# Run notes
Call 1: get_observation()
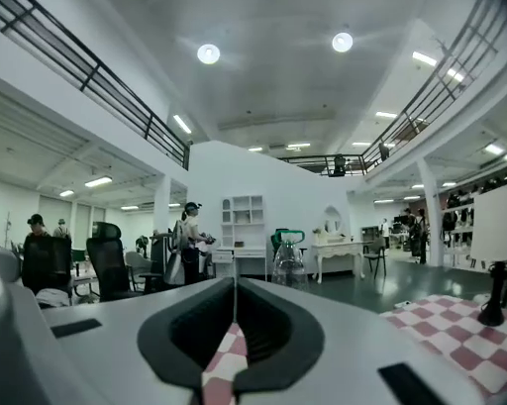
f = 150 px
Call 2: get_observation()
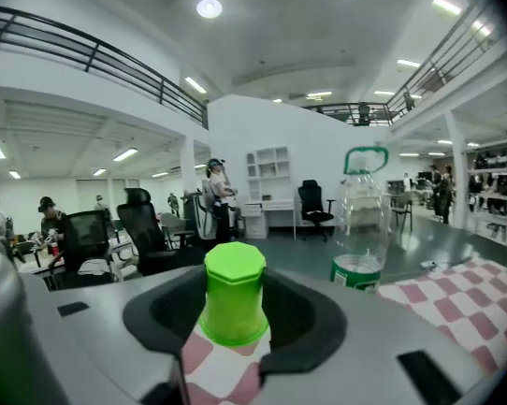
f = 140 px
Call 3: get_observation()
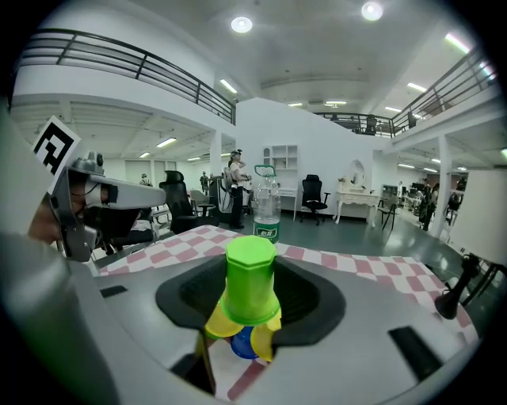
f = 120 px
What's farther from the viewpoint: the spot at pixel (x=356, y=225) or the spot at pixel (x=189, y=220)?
spot at pixel (x=356, y=225)

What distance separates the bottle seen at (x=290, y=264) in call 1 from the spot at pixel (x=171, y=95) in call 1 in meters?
5.1

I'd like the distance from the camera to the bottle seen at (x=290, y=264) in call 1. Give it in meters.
0.3

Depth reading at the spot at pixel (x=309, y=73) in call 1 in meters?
3.9

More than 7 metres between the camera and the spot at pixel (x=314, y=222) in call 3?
no

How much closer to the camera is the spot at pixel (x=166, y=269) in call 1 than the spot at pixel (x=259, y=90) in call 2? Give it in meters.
4.0

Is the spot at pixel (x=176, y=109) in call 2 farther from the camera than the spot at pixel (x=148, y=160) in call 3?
no

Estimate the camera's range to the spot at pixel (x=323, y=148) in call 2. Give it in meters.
2.8

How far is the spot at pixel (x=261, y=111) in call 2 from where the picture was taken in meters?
3.0

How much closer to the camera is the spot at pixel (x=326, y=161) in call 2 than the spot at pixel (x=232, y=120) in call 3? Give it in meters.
0.8

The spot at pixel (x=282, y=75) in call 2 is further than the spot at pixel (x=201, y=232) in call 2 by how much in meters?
2.6

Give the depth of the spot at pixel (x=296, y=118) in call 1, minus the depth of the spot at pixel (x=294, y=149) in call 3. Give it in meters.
3.2

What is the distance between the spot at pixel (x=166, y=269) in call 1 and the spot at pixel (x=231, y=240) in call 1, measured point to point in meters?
1.5

